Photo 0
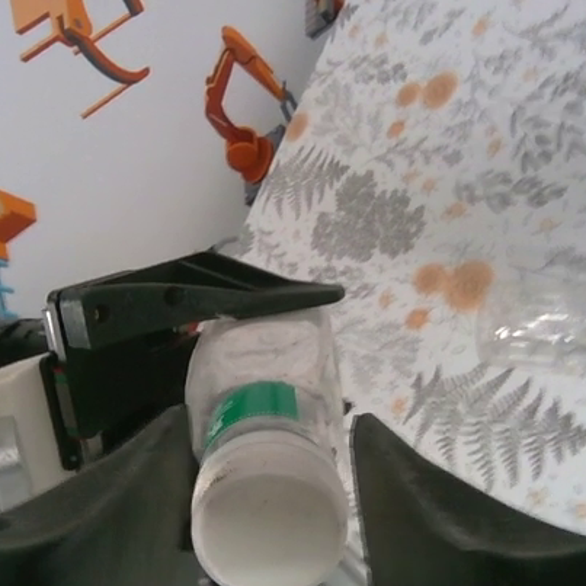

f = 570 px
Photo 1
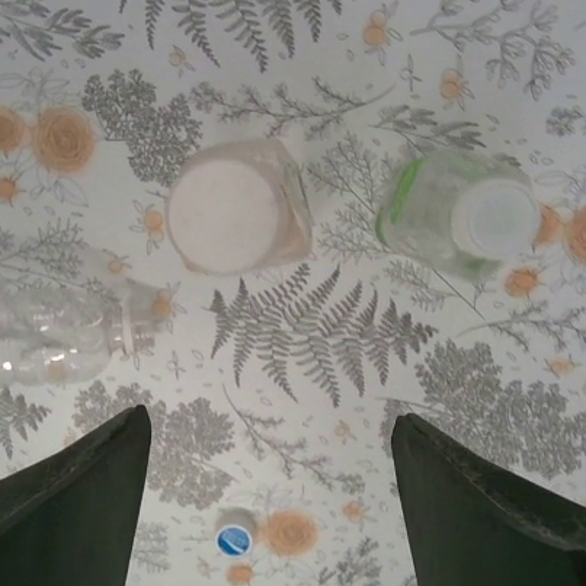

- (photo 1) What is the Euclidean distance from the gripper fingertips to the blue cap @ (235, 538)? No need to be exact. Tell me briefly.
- 0.31 m.
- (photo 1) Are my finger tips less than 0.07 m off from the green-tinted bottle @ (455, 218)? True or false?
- false
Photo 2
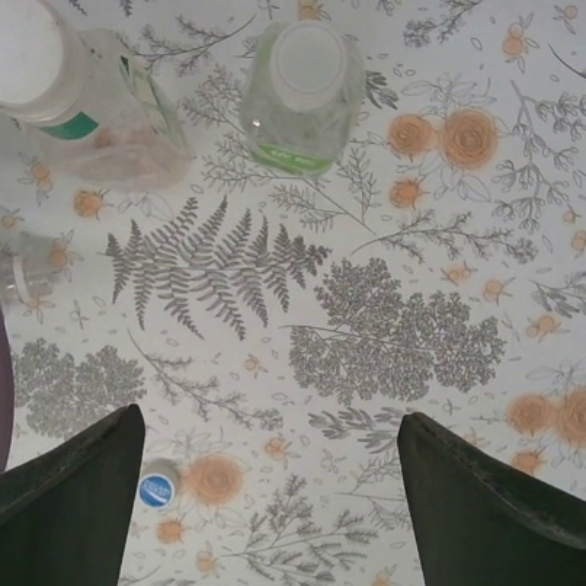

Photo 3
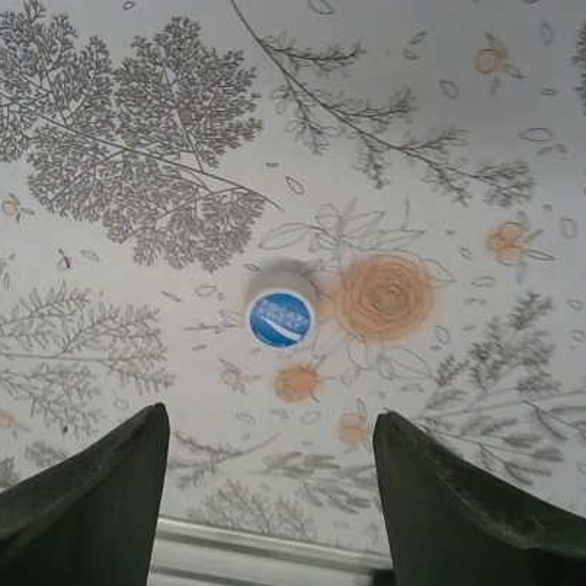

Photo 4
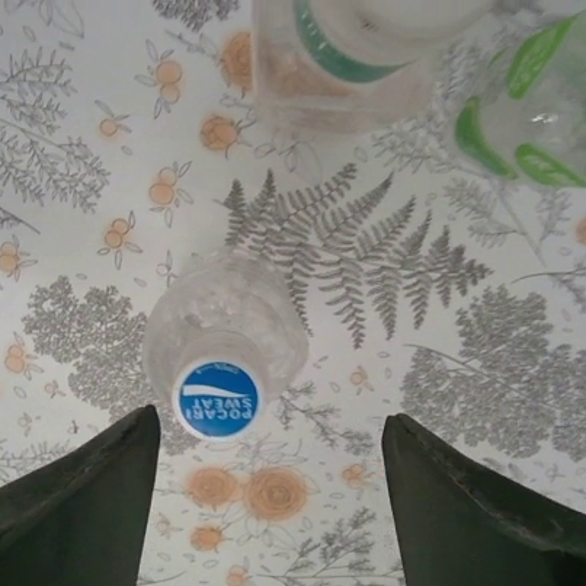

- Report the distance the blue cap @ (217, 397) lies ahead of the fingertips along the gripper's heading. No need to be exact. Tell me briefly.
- Roughly 0.02 m.
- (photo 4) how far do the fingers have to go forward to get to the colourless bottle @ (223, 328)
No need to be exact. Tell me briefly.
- About 0.05 m, forward only.
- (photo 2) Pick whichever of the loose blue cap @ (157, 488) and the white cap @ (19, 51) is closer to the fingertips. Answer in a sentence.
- Pretty sure it's the white cap.
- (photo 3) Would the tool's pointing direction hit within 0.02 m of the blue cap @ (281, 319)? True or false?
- false
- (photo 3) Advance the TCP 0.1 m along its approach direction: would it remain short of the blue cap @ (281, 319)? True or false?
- false
